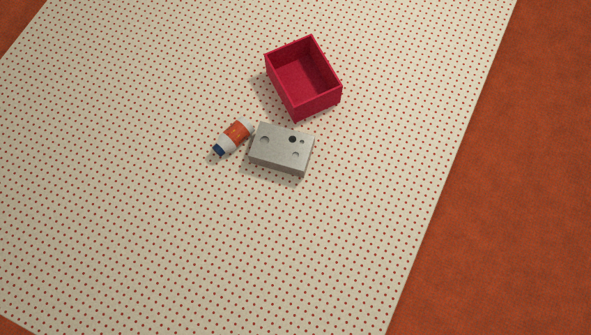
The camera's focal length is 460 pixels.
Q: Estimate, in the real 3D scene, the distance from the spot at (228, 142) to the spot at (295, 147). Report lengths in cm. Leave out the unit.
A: 15.0
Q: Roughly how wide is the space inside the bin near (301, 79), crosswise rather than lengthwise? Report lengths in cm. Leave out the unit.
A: 11.4
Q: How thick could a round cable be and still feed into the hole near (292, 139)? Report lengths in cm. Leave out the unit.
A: 1.7
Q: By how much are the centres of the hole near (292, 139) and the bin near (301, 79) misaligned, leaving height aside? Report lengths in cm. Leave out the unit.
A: 15.9
